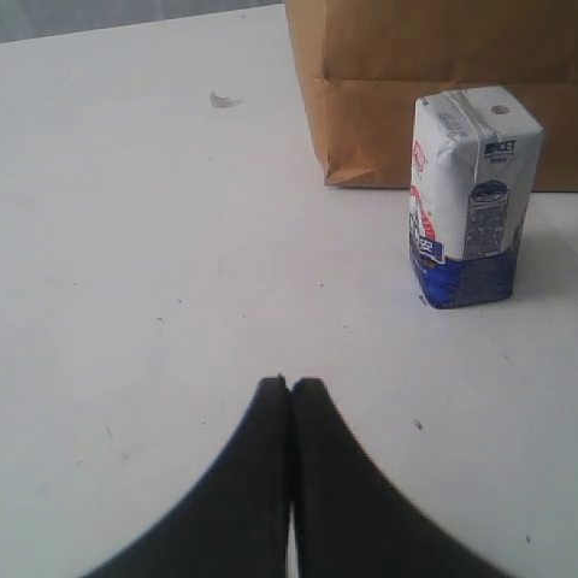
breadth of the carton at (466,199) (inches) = 2
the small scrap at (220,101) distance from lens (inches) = 19
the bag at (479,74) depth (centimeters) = 28
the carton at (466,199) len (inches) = 4
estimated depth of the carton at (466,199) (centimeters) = 23
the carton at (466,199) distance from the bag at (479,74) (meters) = 0.08
